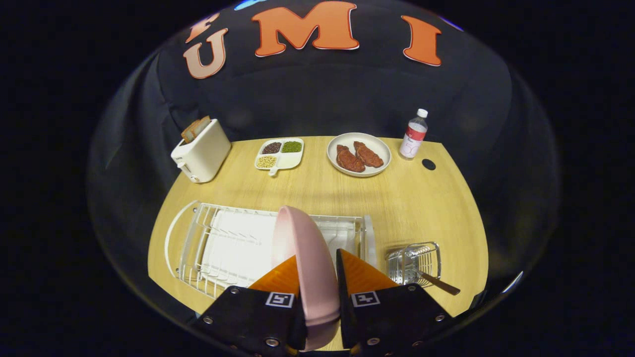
Would you say the wooden table near x=347, y=193 sits under 600 mm away from the camera? -> yes
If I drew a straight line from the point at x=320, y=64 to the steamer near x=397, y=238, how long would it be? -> The camera can't see the steamer from here.
What's the additional depth of the point at x=316, y=99 compared with the point at x=346, y=170? -> The additional distance from the camera to the point at x=316, y=99, beyond the point at x=346, y=170, is 88 mm.
